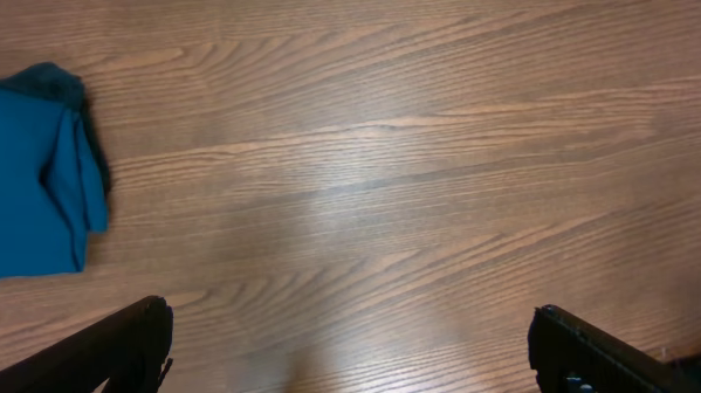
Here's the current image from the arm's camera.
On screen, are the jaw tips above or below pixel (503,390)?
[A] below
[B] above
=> [B]
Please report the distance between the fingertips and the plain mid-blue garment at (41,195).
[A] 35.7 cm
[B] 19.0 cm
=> [A]
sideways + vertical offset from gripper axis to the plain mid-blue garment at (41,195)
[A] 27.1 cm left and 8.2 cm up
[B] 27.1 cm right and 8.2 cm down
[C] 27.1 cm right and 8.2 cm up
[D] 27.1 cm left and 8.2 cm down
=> [D]
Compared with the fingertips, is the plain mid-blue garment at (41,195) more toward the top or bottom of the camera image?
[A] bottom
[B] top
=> [B]
